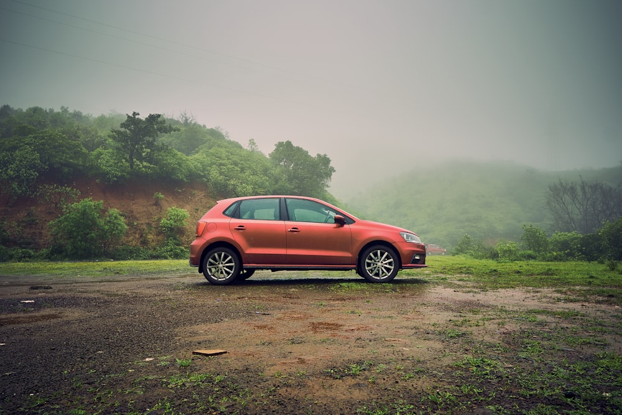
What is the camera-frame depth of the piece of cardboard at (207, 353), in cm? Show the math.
Edges: (191, 352), (228, 352)
Physical size across the line of sight ≈ 32.7 cm
Size in pixels = 228 − 191 = 37 px
Focal length ≈ 380 px
Distance from the camera = focal length × physical size / size in pixels = 380 × 32.7 / 37 = 335.8 cm
